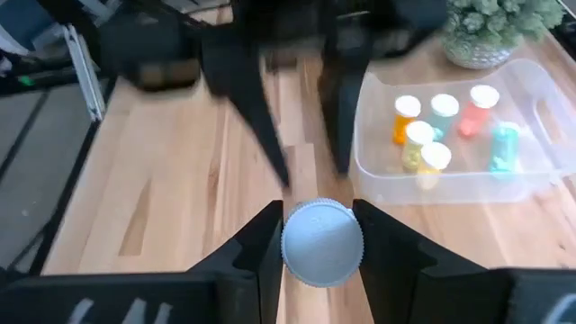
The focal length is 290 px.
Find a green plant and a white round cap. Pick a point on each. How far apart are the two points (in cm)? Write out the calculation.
Green plant: pixel (492, 22), depth ≈ 32.1 cm
White round cap: pixel (322, 239), depth ≈ 8.8 cm
Offset in the image plane ≈ 27.6 cm
Depth offset = 32.1 - 8.8 = 23.3 cm
Total distance = √(offset in the image plane² + depth offset²) = √(27.6² + 23.3²) = 36.1 cm
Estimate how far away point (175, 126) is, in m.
0.453
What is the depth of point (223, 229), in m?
0.350
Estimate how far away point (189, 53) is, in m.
0.148
